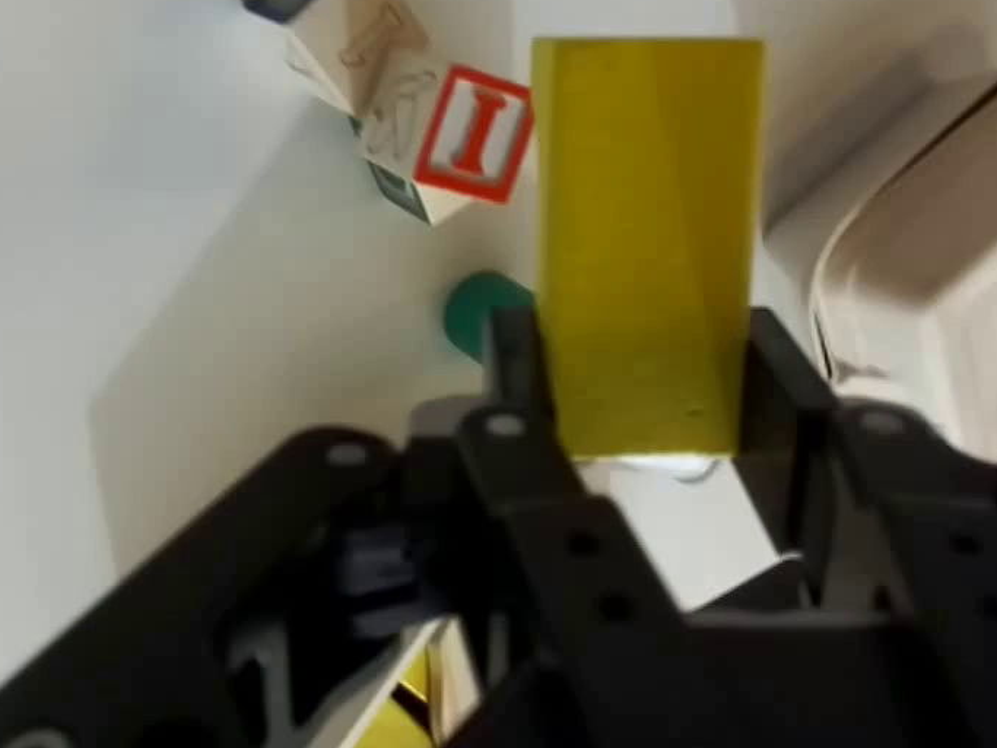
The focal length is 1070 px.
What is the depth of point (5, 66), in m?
0.26
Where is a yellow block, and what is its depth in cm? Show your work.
Position in the image: (650, 196)
Edges: (646, 465), (649, 38)
Size in the image = sqrt((649 - 646)^2 + (465 - 38)^2) = 427 px
Physical size ≈ 5.9 cm
Depth = focal length * physical size / size in the image = 1070 * 5.9 / 427 = 14.8 cm
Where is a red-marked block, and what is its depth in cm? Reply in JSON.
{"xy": [445, 126], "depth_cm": 25.5}
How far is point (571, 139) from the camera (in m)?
0.14
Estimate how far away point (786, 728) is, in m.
0.08
